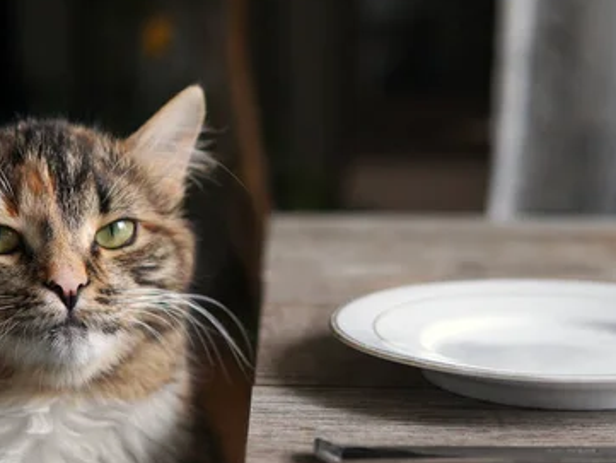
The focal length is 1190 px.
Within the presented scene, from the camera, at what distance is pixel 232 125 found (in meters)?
2.75

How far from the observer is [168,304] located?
95 cm

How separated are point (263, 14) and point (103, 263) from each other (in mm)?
2903

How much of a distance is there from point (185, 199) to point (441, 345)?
30 cm

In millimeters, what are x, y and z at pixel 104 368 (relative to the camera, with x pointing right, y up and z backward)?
(-160, -107, -932)

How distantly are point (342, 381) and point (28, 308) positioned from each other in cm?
23

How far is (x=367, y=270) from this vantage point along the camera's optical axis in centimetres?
126

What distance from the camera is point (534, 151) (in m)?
2.33

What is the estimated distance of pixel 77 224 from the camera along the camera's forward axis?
2.98 feet

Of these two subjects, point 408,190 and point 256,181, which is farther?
point 408,190

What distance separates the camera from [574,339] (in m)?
0.93

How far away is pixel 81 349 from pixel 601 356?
0.39 metres

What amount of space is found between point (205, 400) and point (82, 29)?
259 centimetres

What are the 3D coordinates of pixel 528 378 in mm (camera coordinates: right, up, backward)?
(138, -92, -748)

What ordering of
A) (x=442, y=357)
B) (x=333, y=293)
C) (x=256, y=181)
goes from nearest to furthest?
(x=442, y=357), (x=333, y=293), (x=256, y=181)

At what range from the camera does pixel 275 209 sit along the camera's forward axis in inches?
122

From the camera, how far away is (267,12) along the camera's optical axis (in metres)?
3.73

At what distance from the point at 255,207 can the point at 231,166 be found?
0.11m

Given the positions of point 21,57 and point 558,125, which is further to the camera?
point 21,57

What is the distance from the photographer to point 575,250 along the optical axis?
1.37 m

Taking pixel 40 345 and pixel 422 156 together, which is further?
pixel 422 156

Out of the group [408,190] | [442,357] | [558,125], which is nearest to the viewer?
[442,357]

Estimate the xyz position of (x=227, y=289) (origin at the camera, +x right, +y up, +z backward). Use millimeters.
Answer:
(-193, -140, -2863)
